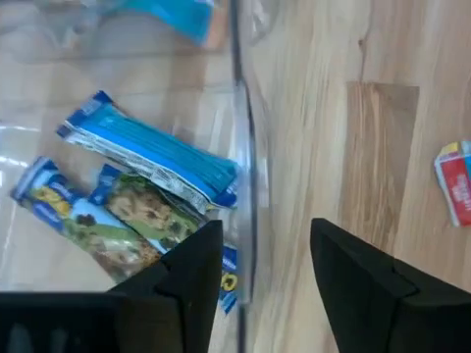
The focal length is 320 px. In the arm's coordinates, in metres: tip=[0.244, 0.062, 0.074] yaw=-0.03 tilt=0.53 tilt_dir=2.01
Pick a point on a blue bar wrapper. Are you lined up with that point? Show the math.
Blue bar wrapper: at (194, 175)
Going straight down, the gripper lands at: (293, 228)
Gap right in the picture ≈ -0.054 m
Gap up in the picture ≈ 0.031 m
Picture right, in the arm's axes = (cos(yaw), sin(yaw)) = (cos(-0.03), sin(-0.03)) = (1.000, -0.030)
Picture up, in the arm's axes = (-sin(yaw), cos(yaw)) = (0.030, 1.000)
Move = gap right * picture right + gap up * picture up = -0.054 * (1.000, -0.030) + 0.031 * (0.030, 1.000) = (-0.053, 0.033) m
Goal = tip + move = (0.244, 0.062) + (-0.053, 0.033) = (0.191, 0.095) m
Length of the move = sqrt((-0.053)^2 + 0.033^2) = 0.062 m
Lined up (within 0.02 m)? 0.062 >= 0.02, so no
